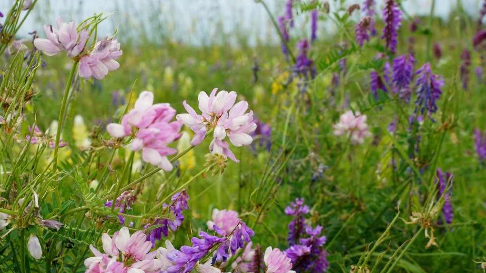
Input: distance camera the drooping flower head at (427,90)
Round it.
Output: Looks like 23 inches.
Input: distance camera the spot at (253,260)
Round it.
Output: Looks like 18 inches.
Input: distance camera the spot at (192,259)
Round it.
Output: Looks like 14 inches.
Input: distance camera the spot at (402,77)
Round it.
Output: Looks like 24 inches.
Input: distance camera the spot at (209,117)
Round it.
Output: Looks like 14 inches.
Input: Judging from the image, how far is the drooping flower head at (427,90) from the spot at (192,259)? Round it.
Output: About 12 inches, straight-line.
